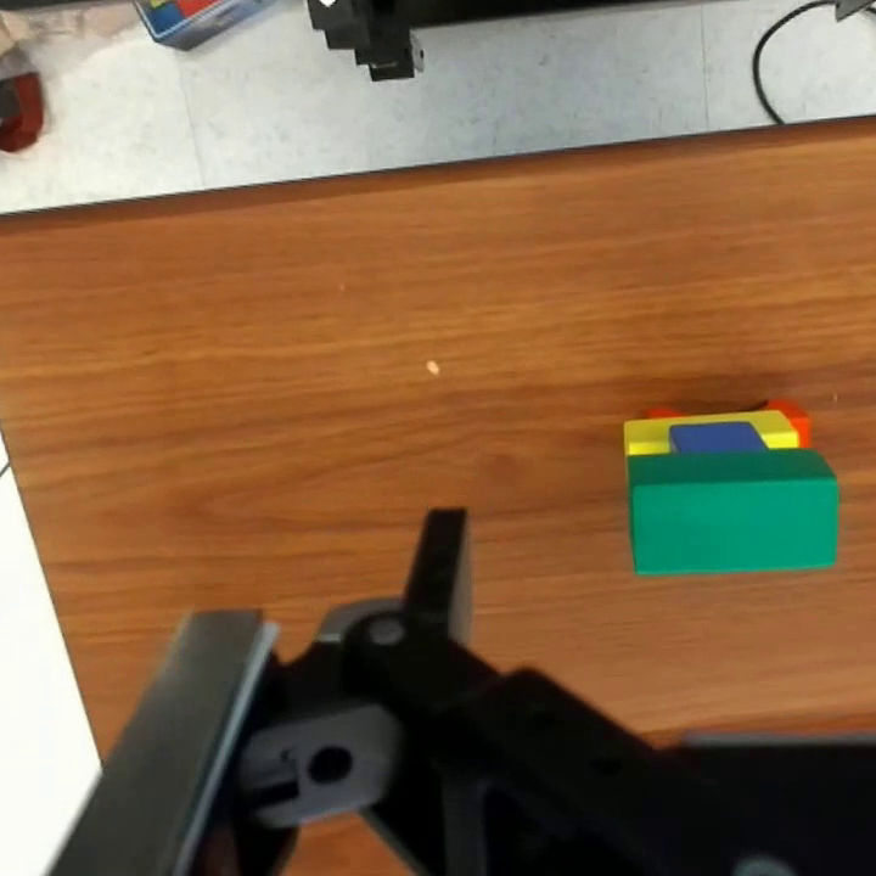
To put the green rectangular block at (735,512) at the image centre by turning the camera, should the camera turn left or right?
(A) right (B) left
(A)
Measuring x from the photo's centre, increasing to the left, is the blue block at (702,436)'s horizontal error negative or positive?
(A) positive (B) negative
(B)
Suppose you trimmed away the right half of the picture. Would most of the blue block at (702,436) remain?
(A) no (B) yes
(A)
